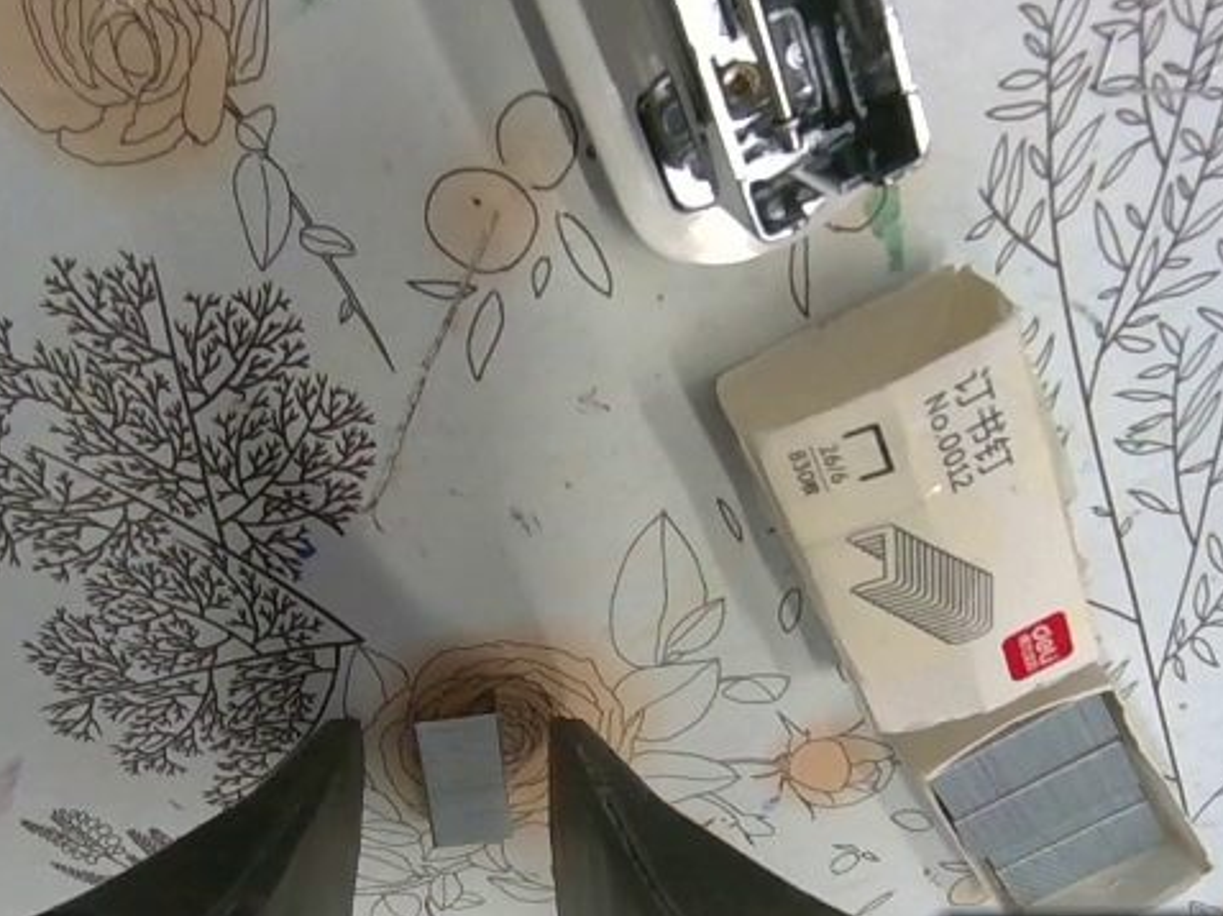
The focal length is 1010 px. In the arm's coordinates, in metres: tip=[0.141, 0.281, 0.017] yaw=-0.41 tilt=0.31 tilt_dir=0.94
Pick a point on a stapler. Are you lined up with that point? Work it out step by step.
Stapler: at (745, 106)
Where the gripper would land: (454, 737)
Offset right in the image ≈ 0.024 m
Offset up in the image ≈ 0.087 m
Image right, in the arm's axes = (cos(yaw), sin(yaw)) = (cos(-0.41), sin(-0.41)) = (0.917, -0.399)
Image up, in the arm's axes = (-sin(yaw), cos(yaw)) = (0.399, 0.917)
Move = offset right · image right + offset up · image up = 0.024 · (0.917, -0.399) + 0.087 · (0.399, 0.917) = (0.057, 0.070) m
Goal = tip + move = (0.141, 0.281) + (0.057, 0.070) = (0.198, 0.351) m
Distance to move = √(0.057² + 0.070²) = 0.090 m
Lined up (within 0.02 m)? 0.090 ≥ 0.02, so no
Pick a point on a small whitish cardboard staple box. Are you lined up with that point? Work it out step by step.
Small whitish cardboard staple box: at (891, 426)
Where the gripper would land: (454, 737)
Offset right in the image ≈ 0.046 m
Offset up in the image ≈ 0.055 m
Image right, in the arm's axes = (cos(yaw), sin(yaw)) = (cos(-0.41), sin(-0.41)) = (0.917, -0.399)
Image up, in the arm's axes = (-sin(yaw), cos(yaw)) = (0.399, 0.917)
Move = offset right · image right + offset up · image up = 0.046 · (0.917, -0.399) + 0.055 · (0.399, 0.917) = (0.064, 0.032) m
Goal = tip + move = (0.141, 0.281) + (0.064, 0.032) = (0.205, 0.313) m
Distance to move = √(0.064² + 0.032²) = 0.072 m
Lined up (within 0.02 m)? 0.072 ≥ 0.02, so no
